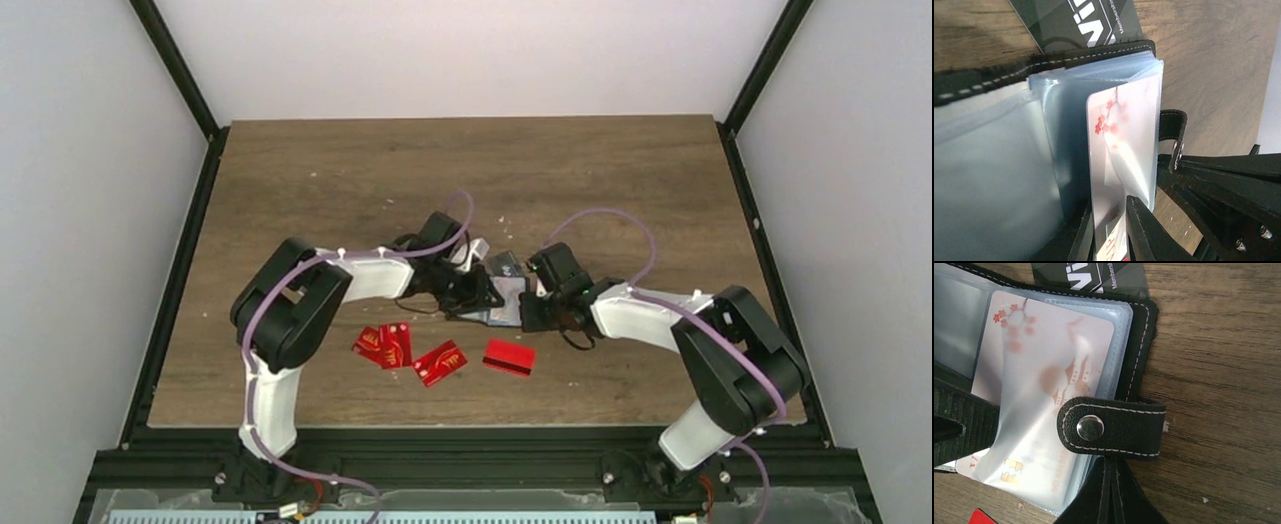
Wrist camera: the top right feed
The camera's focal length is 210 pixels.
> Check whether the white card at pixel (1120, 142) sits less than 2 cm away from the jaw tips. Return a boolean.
false
